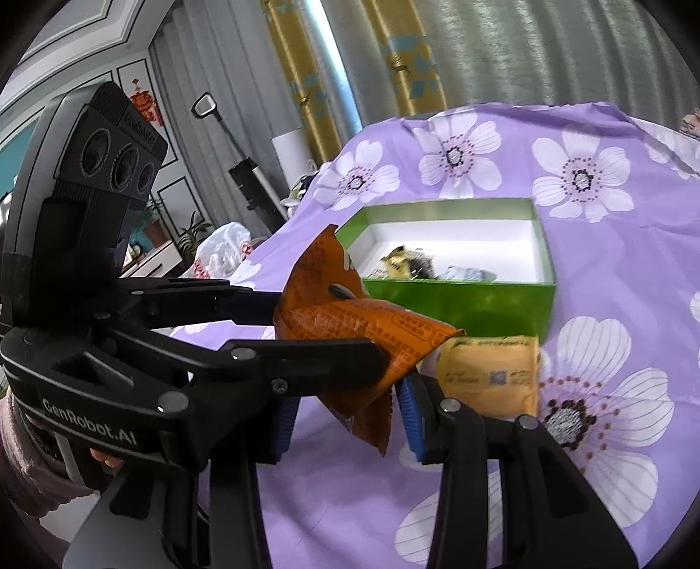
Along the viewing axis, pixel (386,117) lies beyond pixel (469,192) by 45 cm.
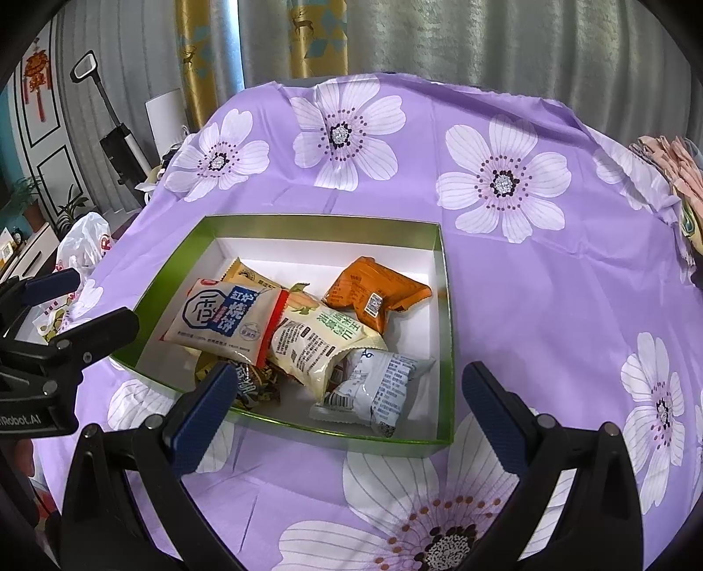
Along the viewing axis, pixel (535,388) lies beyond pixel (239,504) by 5 cm.
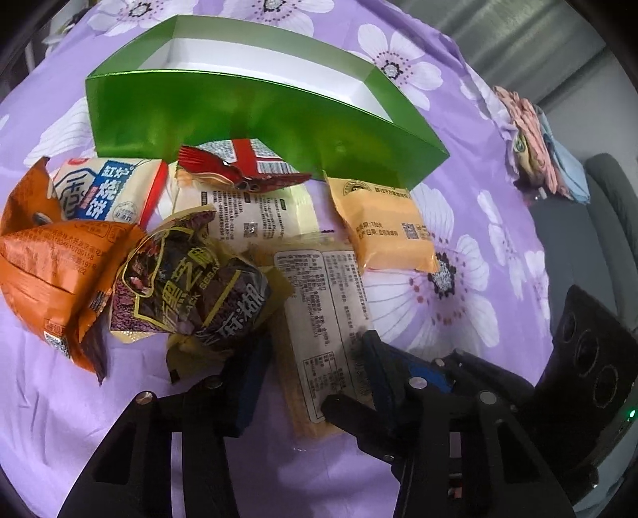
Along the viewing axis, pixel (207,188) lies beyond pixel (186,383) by 3 cm.
